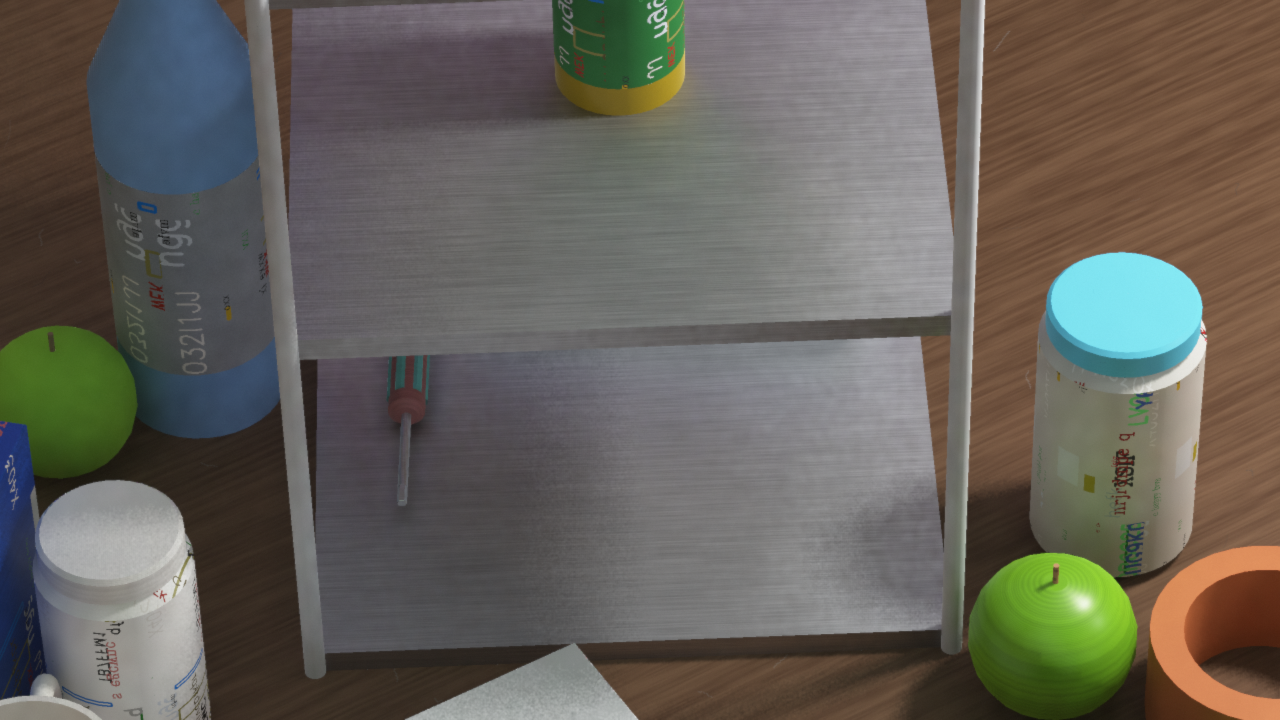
Quick one: depth of the spot at x=3, y=365? Use m. Format: JSON Answer: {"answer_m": 2.37}
Could you work out the distance between the spot at x=993, y=292 and the jar at x=1118, y=413? Use m. Format: JSON Answer: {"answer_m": 0.22}
Quick one: depth of the jar at x=1118, y=413? Use m. Format: JSON Answer: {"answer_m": 2.27}
